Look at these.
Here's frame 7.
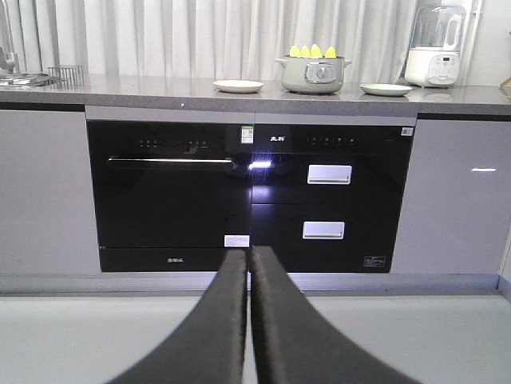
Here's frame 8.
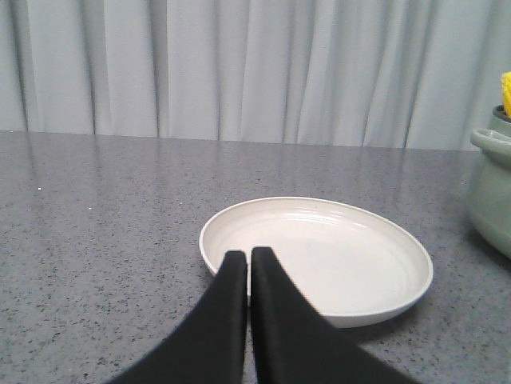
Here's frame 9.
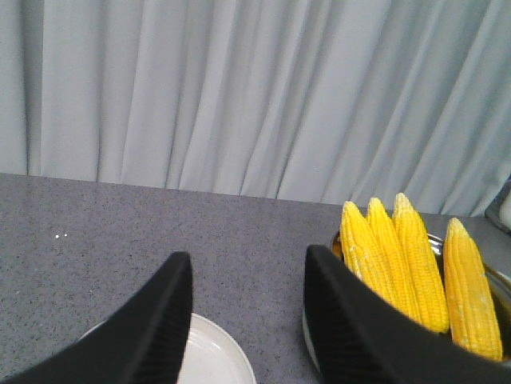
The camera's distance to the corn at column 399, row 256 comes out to 1.6ft.
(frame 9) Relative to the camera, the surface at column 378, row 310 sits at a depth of 0.3ft.
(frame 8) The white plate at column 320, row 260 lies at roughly 1.2ft from the camera.
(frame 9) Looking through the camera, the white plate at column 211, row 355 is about 1.5ft away.
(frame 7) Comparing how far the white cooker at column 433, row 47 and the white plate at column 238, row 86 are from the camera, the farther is the white cooker.
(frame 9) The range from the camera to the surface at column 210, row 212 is 2.5ft.
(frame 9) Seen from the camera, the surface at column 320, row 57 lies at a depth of 2.5ft.
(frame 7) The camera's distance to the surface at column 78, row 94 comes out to 4.4ft.
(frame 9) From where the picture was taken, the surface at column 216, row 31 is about 2.2ft away.
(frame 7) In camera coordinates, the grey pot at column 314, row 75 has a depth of 4.7ft.
